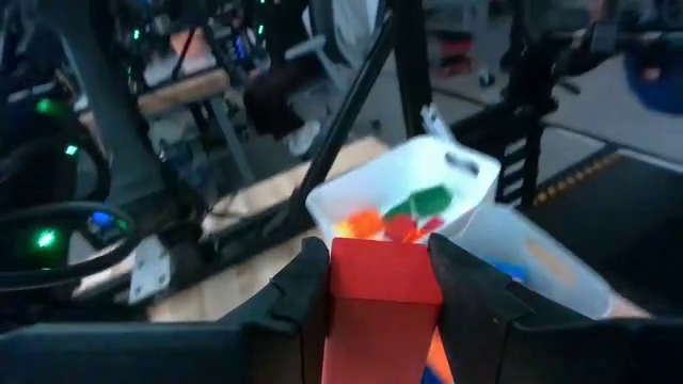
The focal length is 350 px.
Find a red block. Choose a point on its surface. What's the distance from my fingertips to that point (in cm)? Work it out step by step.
Where the fingertips would meet: at (376, 255), depth ≈ 11.0 cm
Red block: at (387, 299), depth ≈ 8.6 cm
Forward = object depth − fingertip depth = 8.6 − 11.0 = -2.4 cm
Right of the fingertips ≈ 0.1 cm
Down from the fingertips ≈ 0.7 cm
Straight-line distance = √(forward² + right² + down²) = √((-2.4)² + 0.1² + 0.7²) = 2.5 cm
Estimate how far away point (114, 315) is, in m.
0.424
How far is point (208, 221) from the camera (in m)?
0.555
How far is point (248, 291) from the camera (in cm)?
42.1
